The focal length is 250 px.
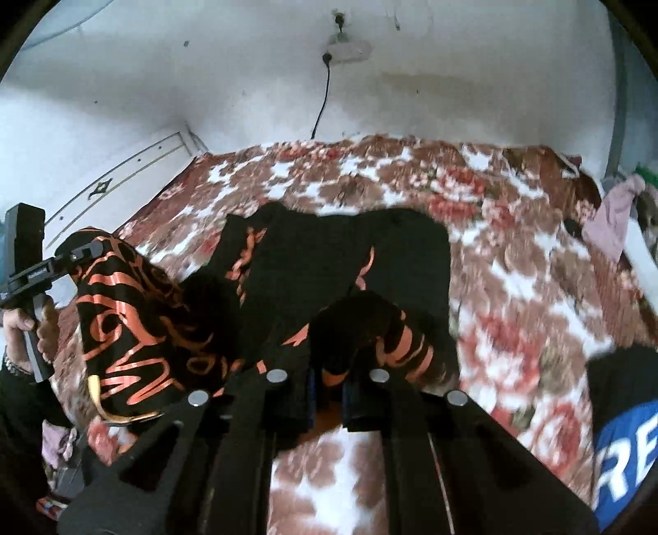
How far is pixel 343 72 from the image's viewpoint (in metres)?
0.76

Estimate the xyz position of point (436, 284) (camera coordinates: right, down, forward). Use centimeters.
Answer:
(18.3, 3.1, 40.2)

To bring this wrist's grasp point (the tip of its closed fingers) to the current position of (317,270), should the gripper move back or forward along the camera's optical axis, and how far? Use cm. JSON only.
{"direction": "forward", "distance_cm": 29.6}

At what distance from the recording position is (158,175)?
100.2 centimetres

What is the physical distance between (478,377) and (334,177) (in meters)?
0.73

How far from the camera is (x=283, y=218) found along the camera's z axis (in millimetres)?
557

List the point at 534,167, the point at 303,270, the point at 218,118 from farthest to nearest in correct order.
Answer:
the point at 218,118 → the point at 534,167 → the point at 303,270

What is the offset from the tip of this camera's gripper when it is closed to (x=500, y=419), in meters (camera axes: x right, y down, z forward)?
(0.231, 0.170, 0.106)

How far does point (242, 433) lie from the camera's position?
5.2 cm

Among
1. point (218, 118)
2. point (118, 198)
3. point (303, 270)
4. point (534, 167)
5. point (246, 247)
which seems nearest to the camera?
point (303, 270)

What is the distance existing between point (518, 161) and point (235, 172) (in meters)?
1.13

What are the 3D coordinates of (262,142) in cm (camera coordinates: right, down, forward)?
(-32.3, -59.8, 108.9)

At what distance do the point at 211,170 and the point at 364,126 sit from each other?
70.8cm

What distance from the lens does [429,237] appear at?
46.3 centimetres

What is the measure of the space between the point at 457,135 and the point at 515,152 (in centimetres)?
24.1

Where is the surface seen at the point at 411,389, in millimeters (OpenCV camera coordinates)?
(26, 40, 72)

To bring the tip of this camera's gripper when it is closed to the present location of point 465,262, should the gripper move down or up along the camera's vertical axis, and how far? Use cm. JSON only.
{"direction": "up", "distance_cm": 4.5}

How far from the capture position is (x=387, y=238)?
449 millimetres

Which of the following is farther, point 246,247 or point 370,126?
point 370,126

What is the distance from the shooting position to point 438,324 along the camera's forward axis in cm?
34.1

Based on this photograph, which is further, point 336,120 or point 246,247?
point 336,120

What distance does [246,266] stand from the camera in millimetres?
492

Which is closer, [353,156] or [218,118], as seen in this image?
[353,156]

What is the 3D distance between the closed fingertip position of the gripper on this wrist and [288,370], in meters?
0.05

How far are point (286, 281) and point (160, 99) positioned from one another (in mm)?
1369

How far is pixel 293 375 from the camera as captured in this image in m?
0.08

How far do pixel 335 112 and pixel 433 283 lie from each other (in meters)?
0.83
